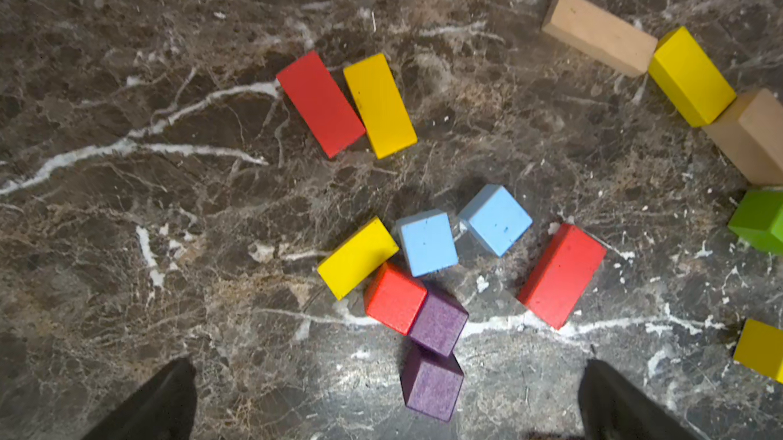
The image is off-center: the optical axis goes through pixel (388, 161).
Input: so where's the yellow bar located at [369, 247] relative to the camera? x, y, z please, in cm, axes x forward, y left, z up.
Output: (24.6, 1.1, -5.0)
